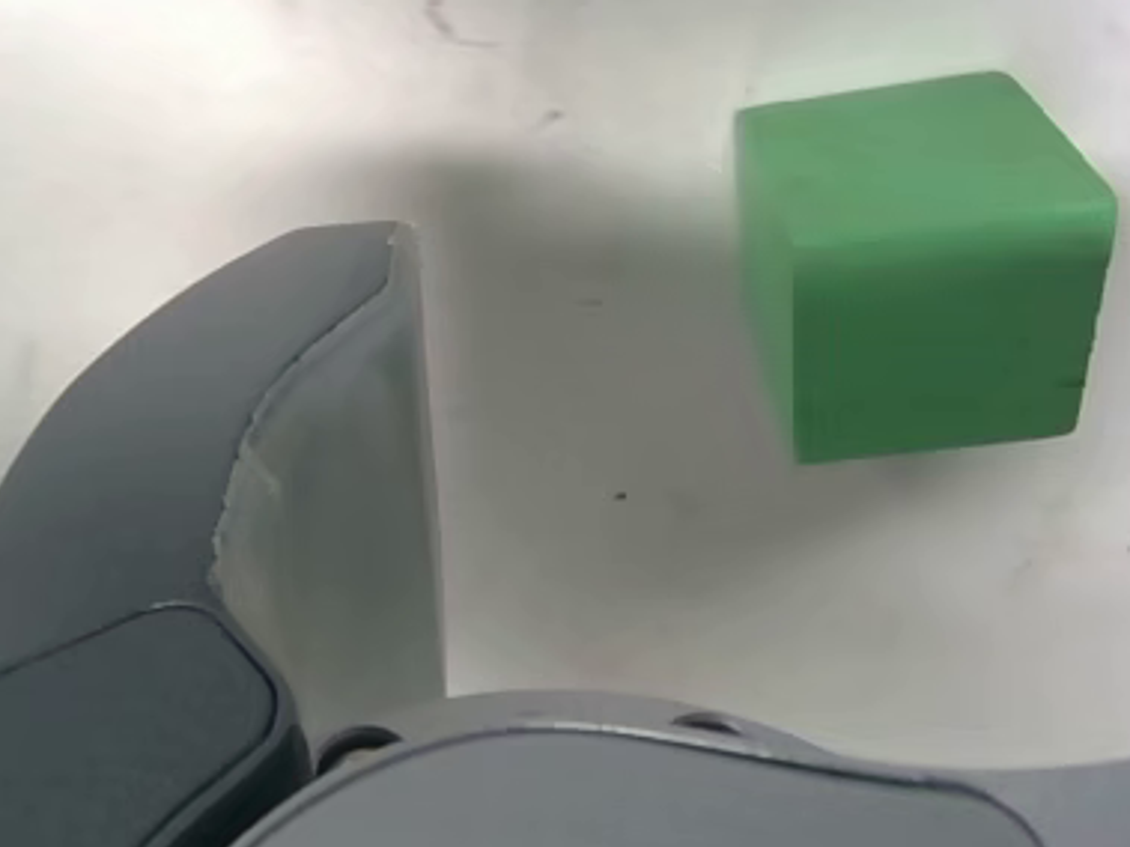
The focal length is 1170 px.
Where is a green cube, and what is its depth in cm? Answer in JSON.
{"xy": [922, 263], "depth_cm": 15.0}
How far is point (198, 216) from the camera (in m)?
0.20
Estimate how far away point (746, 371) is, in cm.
21.1
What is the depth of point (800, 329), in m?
0.16
